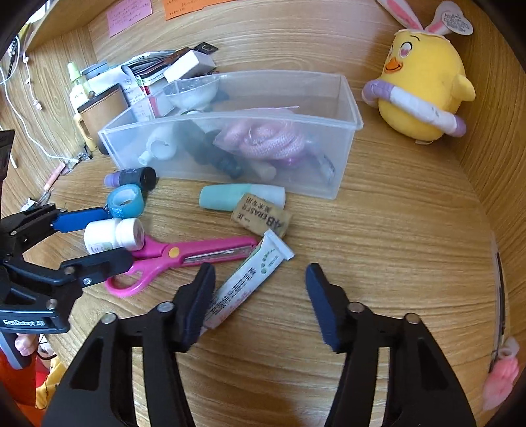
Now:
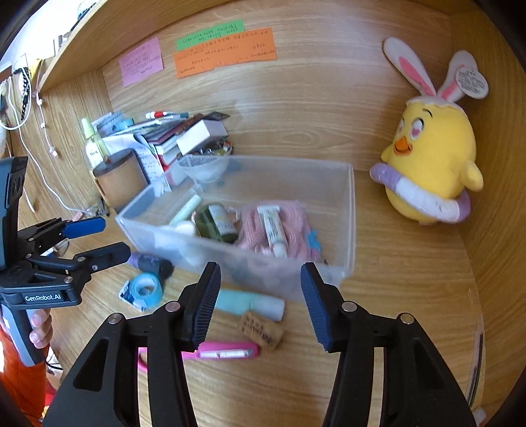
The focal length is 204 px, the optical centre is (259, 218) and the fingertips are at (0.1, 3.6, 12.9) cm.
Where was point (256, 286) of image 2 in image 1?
[251, 178]
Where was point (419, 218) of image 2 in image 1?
[416, 133]
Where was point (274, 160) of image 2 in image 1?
[267, 72]
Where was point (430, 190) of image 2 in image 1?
[424, 98]
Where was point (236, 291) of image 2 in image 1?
[228, 184]
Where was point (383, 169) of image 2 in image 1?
[375, 83]
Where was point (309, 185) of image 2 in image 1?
[302, 95]
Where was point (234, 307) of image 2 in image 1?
[227, 201]
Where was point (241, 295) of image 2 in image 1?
[234, 186]
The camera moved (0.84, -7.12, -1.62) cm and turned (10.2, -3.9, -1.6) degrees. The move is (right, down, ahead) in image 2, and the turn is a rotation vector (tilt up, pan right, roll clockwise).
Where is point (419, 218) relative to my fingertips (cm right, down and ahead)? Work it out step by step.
Match in image 1: (416, 133)
Lens distortion: too large to triangulate
Depth by eye ≈ 20.3 cm
Right of the camera ≈ 20.7 cm
Down from the camera ≈ 0.0 cm
From the fingertips = (right, down, depth) - fingertips = (20.7, 0.0, 20.3) - (0.1, 3.6, 12.9) = (20.6, -3.6, 7.4) cm
Between the fingers? no
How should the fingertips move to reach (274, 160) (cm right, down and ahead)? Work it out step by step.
Match in image 1: (267, 72)
Lens distortion: too large to triangulate
Depth by eye ≈ 25.9 cm
Right of the camera ≈ 2.1 cm
Down from the camera ≈ -7.6 cm
From the fingertips = (right, down, depth) - fingertips = (2.1, -7.6, 25.9) - (0.1, 3.6, 12.9) = (2.0, -11.2, 13.0) cm
Between the fingers? no
